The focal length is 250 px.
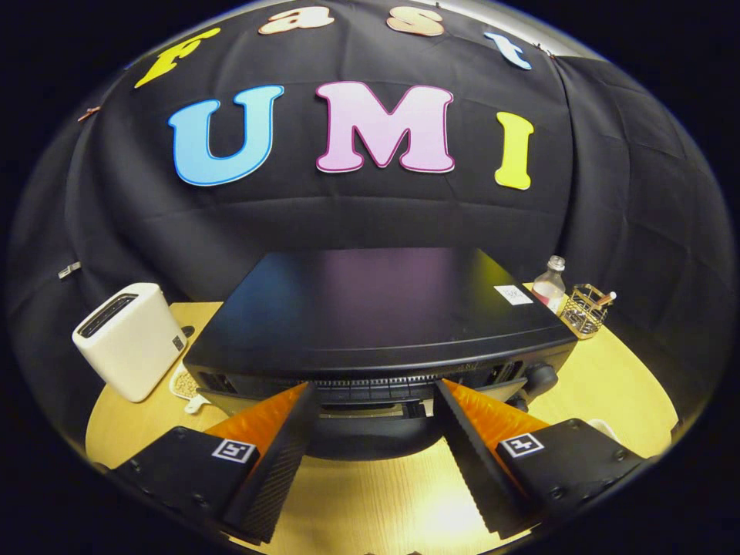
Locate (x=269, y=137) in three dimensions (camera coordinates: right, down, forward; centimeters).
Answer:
(-24.3, -39.2, 48.9)

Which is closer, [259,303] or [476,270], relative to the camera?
[259,303]

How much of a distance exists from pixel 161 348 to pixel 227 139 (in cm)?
55.9

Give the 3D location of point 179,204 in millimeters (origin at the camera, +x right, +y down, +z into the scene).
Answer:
(-497, -226, 498)

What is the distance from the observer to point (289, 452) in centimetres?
7.9

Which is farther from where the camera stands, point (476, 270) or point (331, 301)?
point (476, 270)

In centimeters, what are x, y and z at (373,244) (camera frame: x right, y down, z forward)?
(0.9, -9.9, 66.2)

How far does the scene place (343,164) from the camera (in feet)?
1.827

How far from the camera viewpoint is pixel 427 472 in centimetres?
20.3

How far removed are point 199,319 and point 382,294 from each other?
1.594 feet

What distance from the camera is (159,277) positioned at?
0.554 meters

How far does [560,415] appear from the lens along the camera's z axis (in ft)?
0.780

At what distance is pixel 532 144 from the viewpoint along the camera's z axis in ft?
1.963

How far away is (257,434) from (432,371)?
11.4 cm

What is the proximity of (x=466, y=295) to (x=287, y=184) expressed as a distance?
518 mm

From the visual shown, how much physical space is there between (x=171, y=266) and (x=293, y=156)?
1.571 ft

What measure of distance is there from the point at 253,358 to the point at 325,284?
115 mm

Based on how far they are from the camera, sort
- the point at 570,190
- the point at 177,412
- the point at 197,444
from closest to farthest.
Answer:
1. the point at 197,444
2. the point at 177,412
3. the point at 570,190

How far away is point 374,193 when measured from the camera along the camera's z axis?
60.3 centimetres

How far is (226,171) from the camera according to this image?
1.638ft

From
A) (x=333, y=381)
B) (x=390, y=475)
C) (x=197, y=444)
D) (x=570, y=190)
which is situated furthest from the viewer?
(x=570, y=190)

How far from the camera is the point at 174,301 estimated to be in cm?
59.9
